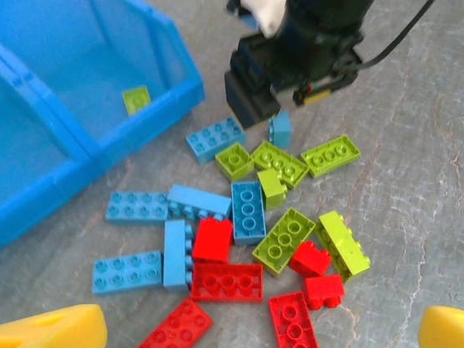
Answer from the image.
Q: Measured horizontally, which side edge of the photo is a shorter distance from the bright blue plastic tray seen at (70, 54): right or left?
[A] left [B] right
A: [A]
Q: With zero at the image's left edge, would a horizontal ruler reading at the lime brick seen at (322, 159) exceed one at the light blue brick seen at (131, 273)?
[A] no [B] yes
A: [B]
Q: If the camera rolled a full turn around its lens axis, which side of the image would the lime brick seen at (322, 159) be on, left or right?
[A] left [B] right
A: [B]
